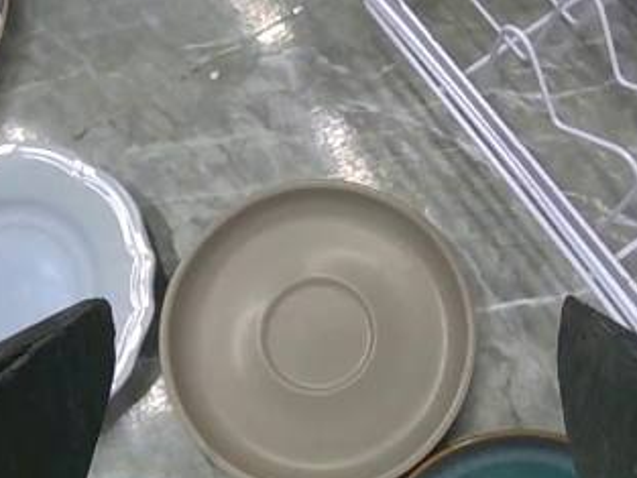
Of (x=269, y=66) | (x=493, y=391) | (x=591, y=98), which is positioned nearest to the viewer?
(x=493, y=391)

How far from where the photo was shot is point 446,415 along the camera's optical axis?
0.348 meters

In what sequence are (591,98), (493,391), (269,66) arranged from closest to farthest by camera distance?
1. (493,391)
2. (591,98)
3. (269,66)

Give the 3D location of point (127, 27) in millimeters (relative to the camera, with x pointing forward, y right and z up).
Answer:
(428, -101, 113)

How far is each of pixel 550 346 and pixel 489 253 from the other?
0.169 feet

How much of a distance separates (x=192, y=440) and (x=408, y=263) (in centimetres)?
12.5

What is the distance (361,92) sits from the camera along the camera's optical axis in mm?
403

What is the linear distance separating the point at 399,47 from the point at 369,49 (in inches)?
1.08

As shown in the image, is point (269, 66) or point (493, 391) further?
point (269, 66)

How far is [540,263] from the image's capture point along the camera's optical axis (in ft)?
1.223

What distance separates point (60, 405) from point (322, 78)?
1.000 feet

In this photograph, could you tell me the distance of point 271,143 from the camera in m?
0.403

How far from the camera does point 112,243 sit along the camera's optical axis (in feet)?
1.259

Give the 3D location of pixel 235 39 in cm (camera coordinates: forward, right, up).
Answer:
(41.9, -4.3, 10.4)

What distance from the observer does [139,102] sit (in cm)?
41.7

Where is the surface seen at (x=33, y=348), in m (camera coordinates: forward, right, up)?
(0.118, -0.041, -0.016)

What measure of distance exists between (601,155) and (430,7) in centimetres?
11.6

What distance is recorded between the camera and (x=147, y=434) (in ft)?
1.238

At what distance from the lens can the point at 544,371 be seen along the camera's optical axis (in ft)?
1.184

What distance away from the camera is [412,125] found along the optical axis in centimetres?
39.6

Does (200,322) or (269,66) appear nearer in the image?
(200,322)

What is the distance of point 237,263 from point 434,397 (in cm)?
11.1
